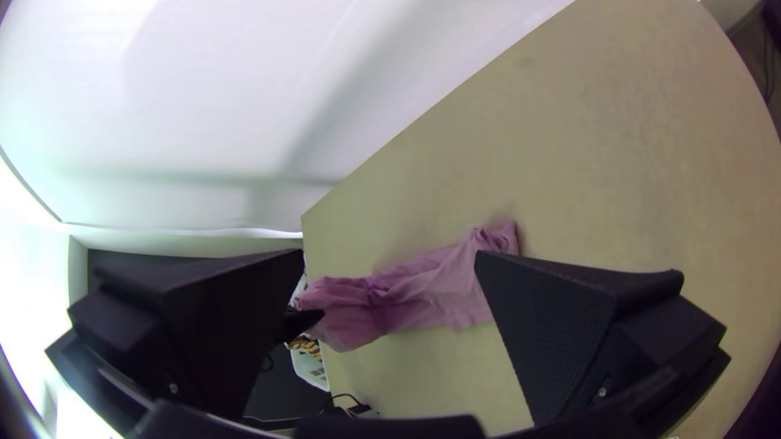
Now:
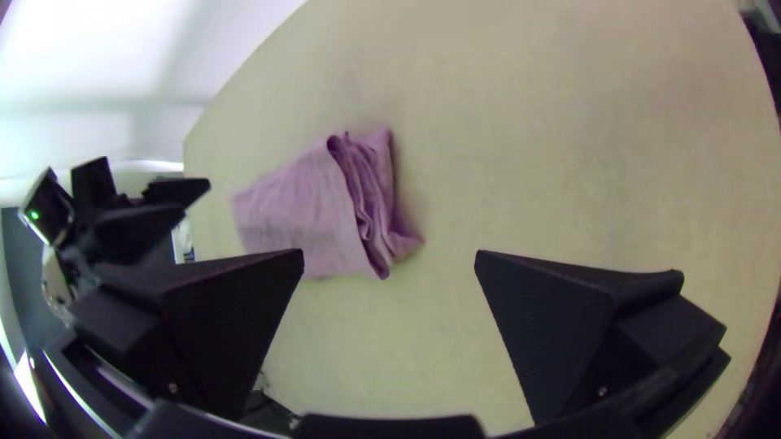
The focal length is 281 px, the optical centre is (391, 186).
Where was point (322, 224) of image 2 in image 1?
[463, 291]
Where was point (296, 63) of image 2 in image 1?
[430, 165]
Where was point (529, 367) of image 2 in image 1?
on the gripper
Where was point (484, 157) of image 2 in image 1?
[579, 238]
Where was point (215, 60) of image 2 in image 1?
[339, 150]
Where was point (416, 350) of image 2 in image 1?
hidden
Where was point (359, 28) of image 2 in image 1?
[483, 142]
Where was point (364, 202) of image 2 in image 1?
hidden
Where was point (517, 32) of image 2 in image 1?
[596, 147]
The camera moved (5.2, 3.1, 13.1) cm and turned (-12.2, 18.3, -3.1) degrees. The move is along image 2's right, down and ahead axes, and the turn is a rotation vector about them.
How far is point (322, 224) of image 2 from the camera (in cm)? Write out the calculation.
In image 1: (463, 291)
Lens distortion: too large to triangulate
Depth ≈ 33.2 cm
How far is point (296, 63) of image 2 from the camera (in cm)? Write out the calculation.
In image 1: (430, 165)
Lens distortion: too large to triangulate
Depth ≈ 35.8 cm
